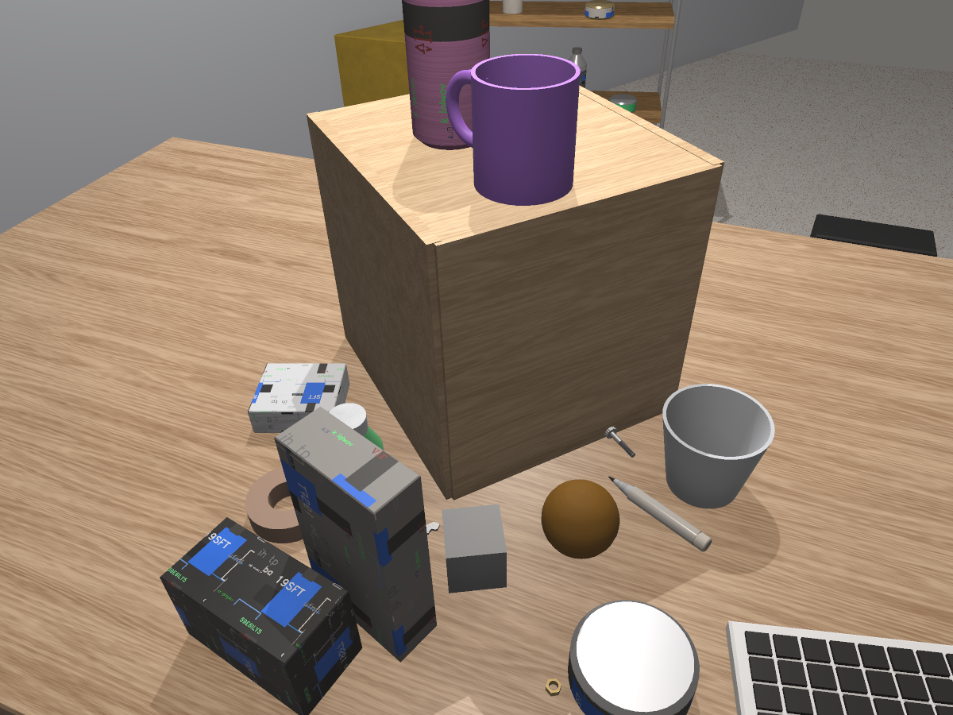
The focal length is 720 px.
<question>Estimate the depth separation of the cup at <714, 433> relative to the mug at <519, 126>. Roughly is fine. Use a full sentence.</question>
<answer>Behind the mug at <519, 126>, at a greater camera distance, sits the cup at <714, 433>, by 7 inches.</answer>
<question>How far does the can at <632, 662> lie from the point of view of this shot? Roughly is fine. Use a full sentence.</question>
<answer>The can at <632, 662> lies at roughly 19 inches from the camera.</answer>
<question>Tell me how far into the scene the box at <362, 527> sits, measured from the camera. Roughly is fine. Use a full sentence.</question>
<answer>The range from the camera to the box at <362, 527> is 17 inches.</answer>
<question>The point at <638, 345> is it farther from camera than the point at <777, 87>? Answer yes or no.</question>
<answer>no</answer>
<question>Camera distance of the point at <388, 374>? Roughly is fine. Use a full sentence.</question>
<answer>Measured from the camera, the point at <388, 374> is 27 inches away.</answer>
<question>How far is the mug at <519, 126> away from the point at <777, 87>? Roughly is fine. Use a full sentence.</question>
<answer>Taking depth into account, the mug at <519, 126> and the point at <777, 87> are 161 inches apart.</answer>
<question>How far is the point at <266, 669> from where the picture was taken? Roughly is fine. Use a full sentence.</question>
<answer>In camera coordinates, the point at <266, 669> has a depth of 18 inches.</answer>
